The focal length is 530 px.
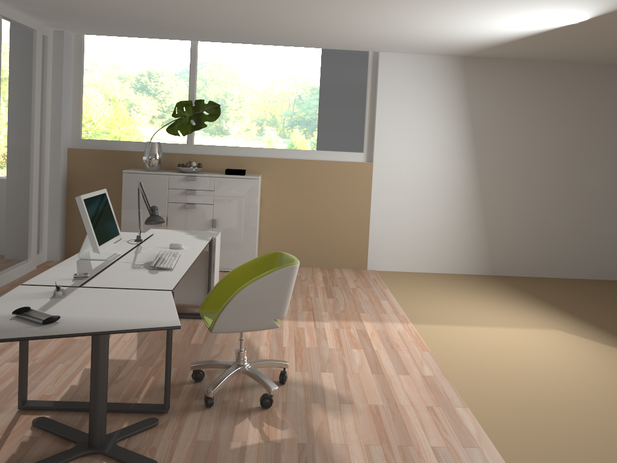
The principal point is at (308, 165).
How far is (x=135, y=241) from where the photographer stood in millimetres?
4069

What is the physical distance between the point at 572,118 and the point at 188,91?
467 centimetres

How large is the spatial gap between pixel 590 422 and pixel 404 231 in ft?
11.4

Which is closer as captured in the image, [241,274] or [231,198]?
[241,274]

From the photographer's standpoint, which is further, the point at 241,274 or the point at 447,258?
the point at 447,258

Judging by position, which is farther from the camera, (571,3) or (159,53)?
(159,53)

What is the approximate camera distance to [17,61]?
204 inches

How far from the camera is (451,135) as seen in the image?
252 inches

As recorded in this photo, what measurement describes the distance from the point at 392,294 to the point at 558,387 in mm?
2121

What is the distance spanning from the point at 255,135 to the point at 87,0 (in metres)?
2.50

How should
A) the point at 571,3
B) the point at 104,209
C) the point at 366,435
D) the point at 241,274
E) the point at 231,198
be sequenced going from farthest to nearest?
the point at 231,198 > the point at 571,3 > the point at 104,209 > the point at 241,274 > the point at 366,435

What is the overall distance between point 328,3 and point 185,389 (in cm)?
296

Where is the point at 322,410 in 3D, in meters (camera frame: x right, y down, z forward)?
(0.08, 1.40, 3.03)

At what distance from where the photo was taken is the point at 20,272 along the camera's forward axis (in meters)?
5.40

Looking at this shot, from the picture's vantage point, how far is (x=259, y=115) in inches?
252

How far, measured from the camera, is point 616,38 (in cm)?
493

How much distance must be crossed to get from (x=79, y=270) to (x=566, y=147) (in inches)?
222

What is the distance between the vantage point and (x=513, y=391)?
3398 millimetres

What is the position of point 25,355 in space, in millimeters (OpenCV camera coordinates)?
(-1542, 1032, 2890)

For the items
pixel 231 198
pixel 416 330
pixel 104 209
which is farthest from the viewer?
pixel 231 198

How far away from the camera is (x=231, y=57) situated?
20.9 feet

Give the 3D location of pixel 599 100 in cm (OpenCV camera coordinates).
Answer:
(354, -79, 645)

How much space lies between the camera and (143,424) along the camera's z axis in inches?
109
